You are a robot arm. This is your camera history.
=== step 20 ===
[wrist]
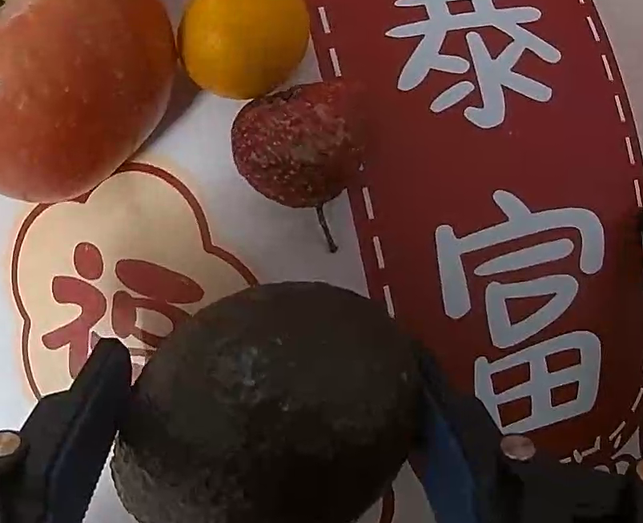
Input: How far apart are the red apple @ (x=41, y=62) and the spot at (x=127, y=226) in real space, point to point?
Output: 2 in.
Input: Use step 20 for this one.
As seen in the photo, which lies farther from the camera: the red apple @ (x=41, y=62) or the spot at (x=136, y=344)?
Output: The spot at (x=136, y=344).
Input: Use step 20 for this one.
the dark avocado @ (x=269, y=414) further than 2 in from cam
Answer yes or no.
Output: Yes.
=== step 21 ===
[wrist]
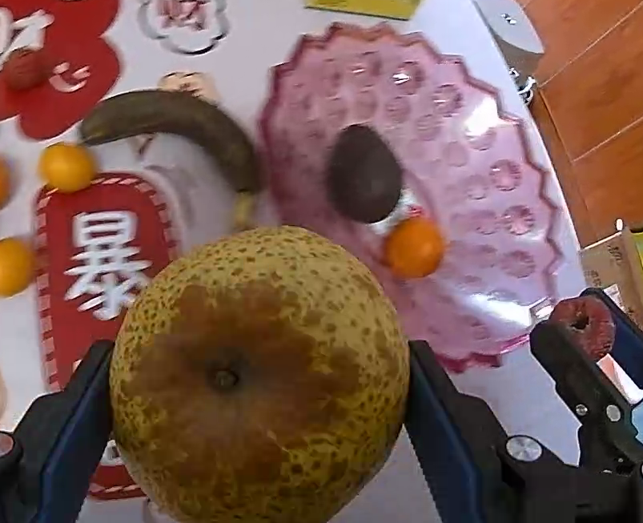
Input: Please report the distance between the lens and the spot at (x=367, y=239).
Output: 15 in.
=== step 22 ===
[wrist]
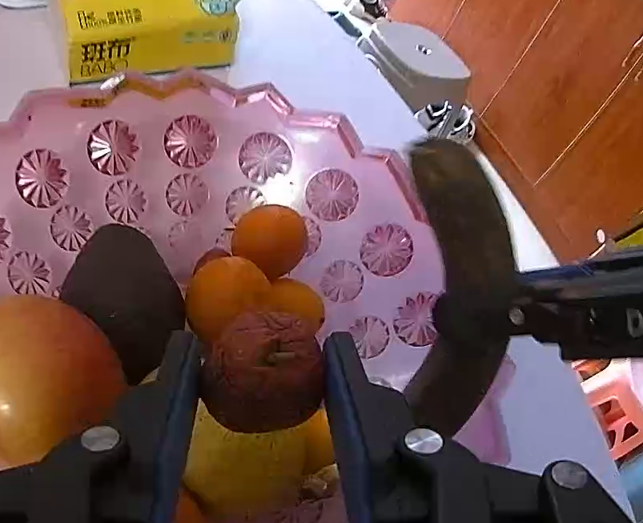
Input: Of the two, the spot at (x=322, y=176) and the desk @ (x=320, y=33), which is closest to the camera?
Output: The spot at (x=322, y=176).
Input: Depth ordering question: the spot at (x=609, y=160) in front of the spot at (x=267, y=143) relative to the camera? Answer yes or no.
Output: No.
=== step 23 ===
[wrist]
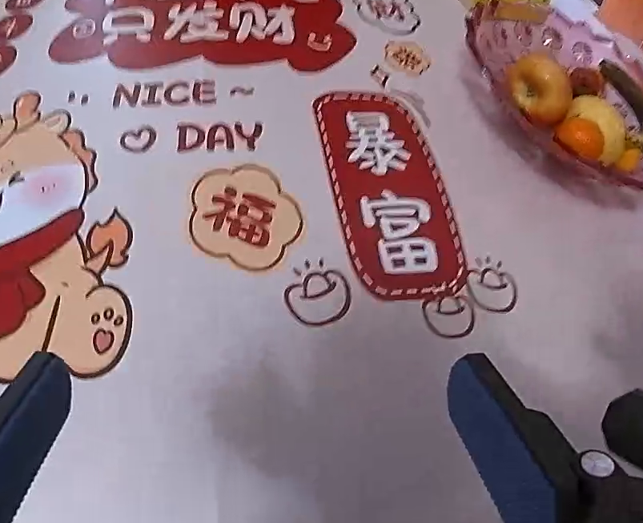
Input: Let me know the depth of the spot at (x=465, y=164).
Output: 16 in.
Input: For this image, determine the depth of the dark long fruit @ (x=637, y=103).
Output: 17 in.
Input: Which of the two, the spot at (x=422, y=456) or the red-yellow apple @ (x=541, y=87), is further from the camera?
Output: The red-yellow apple @ (x=541, y=87).
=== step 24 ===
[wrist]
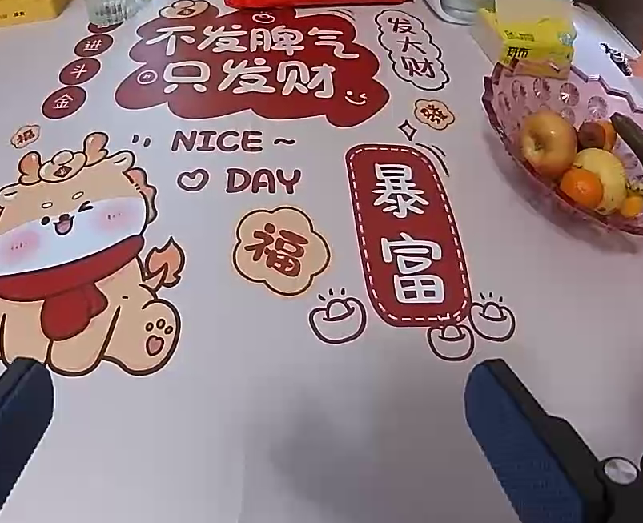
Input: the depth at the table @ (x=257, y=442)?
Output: 13 in.
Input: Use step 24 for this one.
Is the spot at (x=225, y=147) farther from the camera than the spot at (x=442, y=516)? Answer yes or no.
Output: Yes.
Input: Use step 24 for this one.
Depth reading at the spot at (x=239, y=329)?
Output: 14 in.
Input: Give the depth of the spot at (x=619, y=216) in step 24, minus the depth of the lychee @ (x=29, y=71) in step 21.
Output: 7 in.
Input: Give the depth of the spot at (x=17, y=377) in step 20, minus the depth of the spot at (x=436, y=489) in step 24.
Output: -7 in.
